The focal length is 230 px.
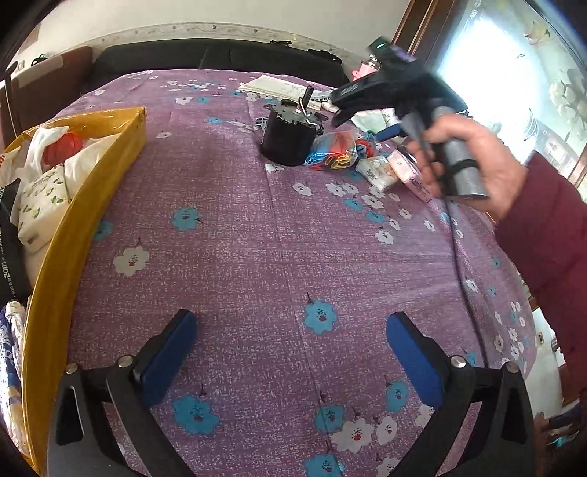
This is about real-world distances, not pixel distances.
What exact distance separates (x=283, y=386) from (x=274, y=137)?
0.220m

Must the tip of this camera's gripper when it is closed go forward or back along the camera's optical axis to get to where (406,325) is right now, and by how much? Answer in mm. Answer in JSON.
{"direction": "back", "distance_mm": 36}

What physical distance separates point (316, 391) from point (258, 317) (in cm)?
5.5

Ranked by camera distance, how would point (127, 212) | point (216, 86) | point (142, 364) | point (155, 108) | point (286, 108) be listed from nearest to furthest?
point (142, 364) < point (127, 212) < point (286, 108) < point (155, 108) < point (216, 86)

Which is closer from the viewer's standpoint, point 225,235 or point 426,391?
point 426,391

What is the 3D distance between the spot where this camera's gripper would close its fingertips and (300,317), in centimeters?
1.0

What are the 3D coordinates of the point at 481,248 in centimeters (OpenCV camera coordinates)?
(32.3, 0.3, 28.4)

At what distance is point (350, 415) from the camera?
99 mm

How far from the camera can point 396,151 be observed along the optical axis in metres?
0.268

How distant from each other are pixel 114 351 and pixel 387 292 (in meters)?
0.191

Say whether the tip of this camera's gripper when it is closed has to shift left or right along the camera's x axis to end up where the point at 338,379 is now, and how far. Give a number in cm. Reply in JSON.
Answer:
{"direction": "right", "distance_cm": 2.7}

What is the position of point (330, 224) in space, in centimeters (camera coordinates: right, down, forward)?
(3.3, -2.0, 19.4)

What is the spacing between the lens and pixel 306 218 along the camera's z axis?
191 millimetres

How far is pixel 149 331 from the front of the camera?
99 mm

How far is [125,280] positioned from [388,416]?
0.602 ft

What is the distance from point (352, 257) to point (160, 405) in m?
0.166

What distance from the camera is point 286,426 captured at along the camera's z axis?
89mm

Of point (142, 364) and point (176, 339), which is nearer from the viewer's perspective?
point (142, 364)

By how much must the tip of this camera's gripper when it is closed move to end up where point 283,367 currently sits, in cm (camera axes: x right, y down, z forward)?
(-0.5, 3.1, -2.0)

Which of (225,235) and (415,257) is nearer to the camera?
(225,235)

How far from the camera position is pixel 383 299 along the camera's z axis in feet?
0.522

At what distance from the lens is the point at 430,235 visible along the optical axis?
24.2cm

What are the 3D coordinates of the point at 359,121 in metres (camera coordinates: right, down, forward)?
(0.137, -0.257, 0.395)

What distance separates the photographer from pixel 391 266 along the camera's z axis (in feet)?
0.605

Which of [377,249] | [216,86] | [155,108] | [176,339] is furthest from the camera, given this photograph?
[216,86]

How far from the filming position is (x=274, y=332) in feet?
0.401

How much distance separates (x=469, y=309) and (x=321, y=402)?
19.4cm
